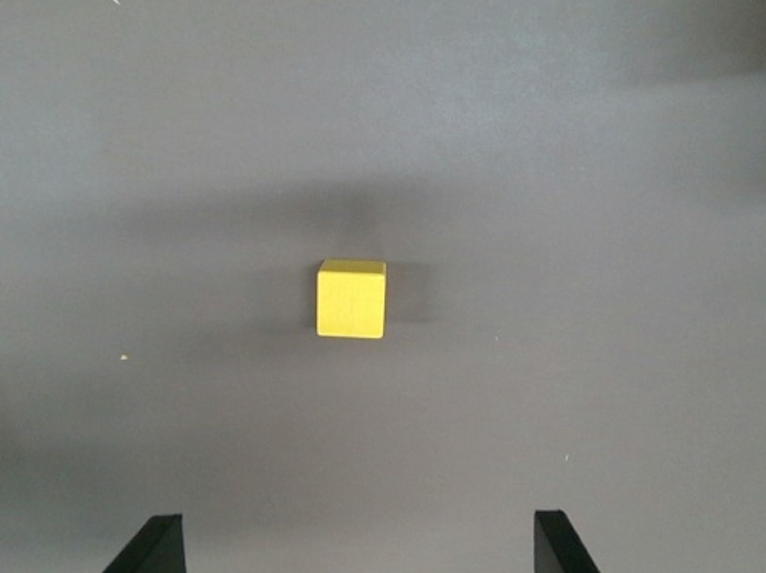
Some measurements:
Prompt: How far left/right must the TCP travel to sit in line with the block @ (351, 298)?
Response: Left: 2.1 cm

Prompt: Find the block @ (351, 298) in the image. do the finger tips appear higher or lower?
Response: Lower

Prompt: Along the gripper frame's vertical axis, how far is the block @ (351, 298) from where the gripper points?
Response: Up: 3.4 cm

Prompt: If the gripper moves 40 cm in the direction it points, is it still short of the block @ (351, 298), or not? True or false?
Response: False

